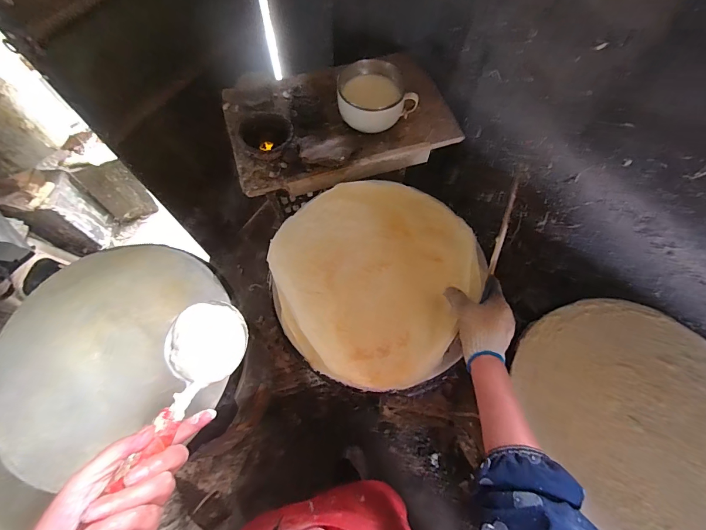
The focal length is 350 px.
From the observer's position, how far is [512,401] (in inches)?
17.03

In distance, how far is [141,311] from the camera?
0.609m

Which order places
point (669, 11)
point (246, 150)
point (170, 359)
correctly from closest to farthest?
point (170, 359), point (669, 11), point (246, 150)

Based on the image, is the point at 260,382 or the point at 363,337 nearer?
the point at 363,337

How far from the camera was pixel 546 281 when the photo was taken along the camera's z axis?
35.81 inches

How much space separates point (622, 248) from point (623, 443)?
16.12 inches

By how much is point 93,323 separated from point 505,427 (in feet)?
2.125

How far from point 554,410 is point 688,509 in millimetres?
211

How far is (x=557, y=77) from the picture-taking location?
2.200 feet

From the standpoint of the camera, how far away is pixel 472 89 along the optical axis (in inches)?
32.42

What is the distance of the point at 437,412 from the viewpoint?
1.377 metres

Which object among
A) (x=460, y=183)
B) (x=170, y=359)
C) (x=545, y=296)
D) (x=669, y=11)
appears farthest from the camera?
(x=460, y=183)

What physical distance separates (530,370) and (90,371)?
720 mm

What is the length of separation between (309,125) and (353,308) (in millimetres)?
477

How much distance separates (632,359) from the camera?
1.890ft

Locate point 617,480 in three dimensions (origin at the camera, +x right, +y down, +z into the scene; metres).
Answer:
(0.395, 0.322, 0.520)

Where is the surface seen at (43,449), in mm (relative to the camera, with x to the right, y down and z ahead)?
(-468, 279, 526)

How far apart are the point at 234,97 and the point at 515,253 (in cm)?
83.2

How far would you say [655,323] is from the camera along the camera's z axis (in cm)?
61.1

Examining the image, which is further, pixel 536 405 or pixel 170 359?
pixel 536 405

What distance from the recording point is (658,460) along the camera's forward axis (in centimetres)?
51.8

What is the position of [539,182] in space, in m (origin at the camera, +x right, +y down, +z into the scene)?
(0.447, -0.198, 0.833)

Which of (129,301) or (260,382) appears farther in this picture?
(260,382)
